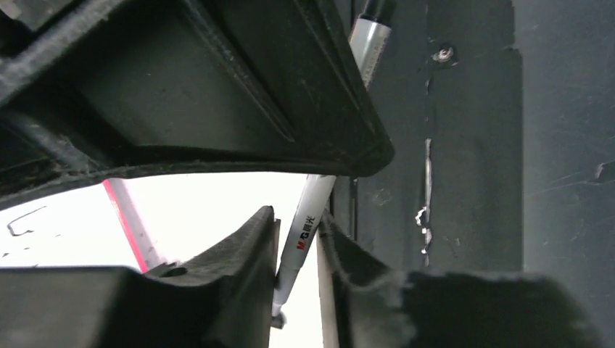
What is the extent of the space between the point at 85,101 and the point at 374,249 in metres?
0.258

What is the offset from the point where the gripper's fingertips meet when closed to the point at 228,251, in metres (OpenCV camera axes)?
(-0.017, 0.004, -0.060)

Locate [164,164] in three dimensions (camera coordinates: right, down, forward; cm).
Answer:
(-3.4, -0.3, 7.5)

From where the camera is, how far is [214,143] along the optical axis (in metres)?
0.079

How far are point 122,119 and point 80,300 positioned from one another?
4.8 centimetres

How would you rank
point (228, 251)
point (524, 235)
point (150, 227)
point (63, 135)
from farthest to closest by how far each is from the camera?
point (150, 227)
point (524, 235)
point (228, 251)
point (63, 135)

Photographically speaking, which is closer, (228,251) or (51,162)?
(51,162)

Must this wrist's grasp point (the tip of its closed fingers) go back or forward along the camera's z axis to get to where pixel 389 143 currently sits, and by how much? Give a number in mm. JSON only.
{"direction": "back", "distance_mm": 48}

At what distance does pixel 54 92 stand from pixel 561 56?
312 millimetres

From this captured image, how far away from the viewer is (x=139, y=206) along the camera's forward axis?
1.200 ft

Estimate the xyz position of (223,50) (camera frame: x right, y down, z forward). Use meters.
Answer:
(-0.018, -0.028, 0.067)

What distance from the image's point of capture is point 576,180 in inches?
9.24

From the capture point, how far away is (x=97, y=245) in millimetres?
319

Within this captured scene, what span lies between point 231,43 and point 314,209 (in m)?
0.065

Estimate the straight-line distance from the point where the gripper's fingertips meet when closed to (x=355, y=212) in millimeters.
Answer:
150

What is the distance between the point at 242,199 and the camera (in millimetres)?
325

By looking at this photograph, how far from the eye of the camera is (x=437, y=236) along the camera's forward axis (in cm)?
26.6

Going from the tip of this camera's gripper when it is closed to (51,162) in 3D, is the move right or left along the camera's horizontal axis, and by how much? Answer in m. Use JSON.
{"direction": "left", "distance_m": 0.046}

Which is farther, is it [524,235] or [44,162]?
[524,235]

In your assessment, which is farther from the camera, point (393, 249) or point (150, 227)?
point (150, 227)

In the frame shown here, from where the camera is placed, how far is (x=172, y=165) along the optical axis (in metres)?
0.076

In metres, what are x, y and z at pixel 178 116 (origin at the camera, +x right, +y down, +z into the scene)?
(-0.030, -0.014, 0.073)

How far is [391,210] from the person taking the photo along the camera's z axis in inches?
10.96

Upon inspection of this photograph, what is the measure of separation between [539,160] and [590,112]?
0.156 ft

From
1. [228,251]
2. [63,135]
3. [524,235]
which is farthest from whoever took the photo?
[524,235]

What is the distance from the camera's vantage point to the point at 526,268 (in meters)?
0.246
